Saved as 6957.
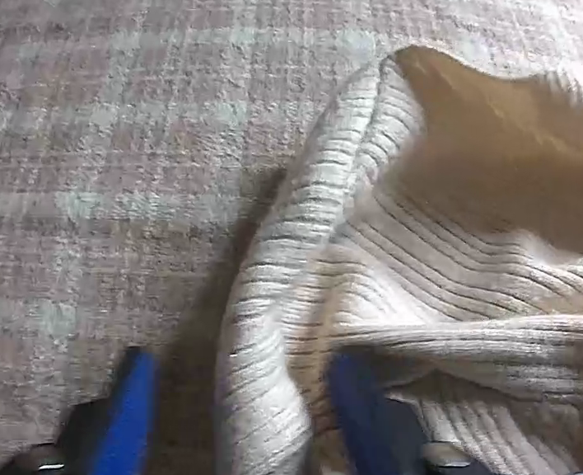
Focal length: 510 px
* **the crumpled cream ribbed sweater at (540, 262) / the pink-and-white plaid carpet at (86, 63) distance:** 20 cm
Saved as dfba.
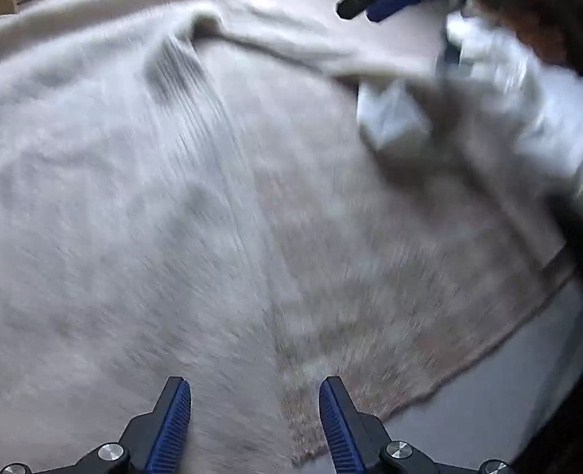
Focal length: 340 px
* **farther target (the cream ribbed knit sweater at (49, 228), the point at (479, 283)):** The point at (479, 283)
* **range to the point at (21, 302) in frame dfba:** 12 cm
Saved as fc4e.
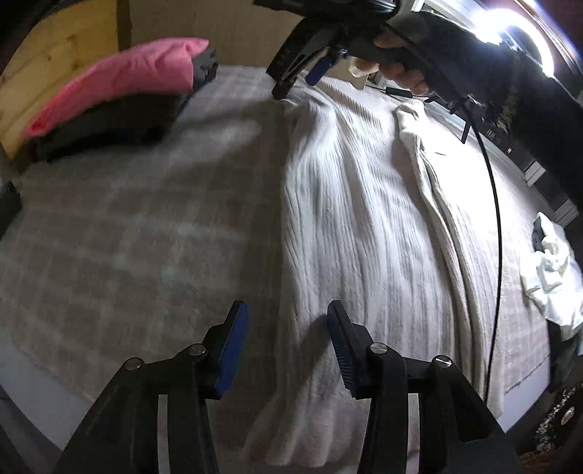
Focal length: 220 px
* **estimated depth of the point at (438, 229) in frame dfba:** 22 cm
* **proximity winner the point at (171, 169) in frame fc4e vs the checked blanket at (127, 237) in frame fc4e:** The checked blanket at (127, 237) in frame fc4e
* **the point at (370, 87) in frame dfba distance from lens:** 25 cm
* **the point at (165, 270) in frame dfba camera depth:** 15 cm
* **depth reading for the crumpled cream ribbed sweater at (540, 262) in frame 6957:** 15 cm
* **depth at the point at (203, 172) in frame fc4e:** 20 cm
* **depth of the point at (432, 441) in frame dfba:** 16 cm
